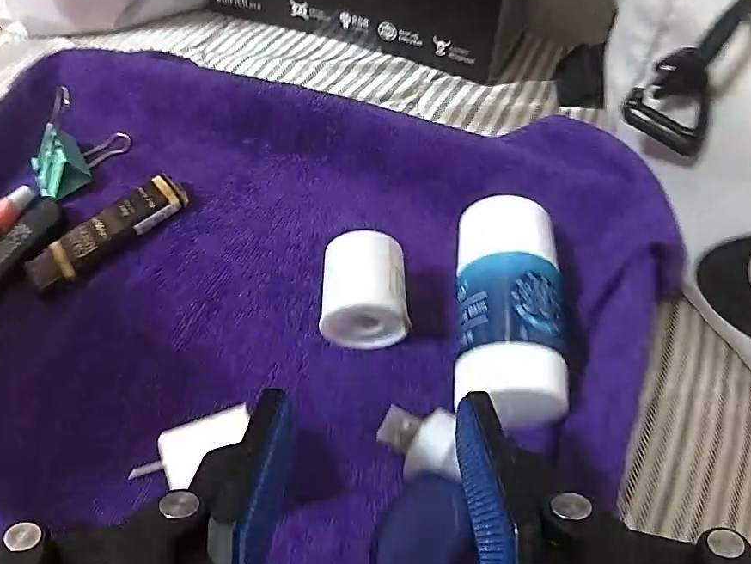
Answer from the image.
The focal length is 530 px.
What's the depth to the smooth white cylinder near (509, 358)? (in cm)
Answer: 14.8 cm.
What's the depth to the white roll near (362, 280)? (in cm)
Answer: 17.3 cm.
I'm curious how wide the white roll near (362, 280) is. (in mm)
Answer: 27 mm.
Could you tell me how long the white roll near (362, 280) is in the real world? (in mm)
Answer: 41 mm.
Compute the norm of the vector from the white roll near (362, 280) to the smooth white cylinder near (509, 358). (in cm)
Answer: 5.5 cm.
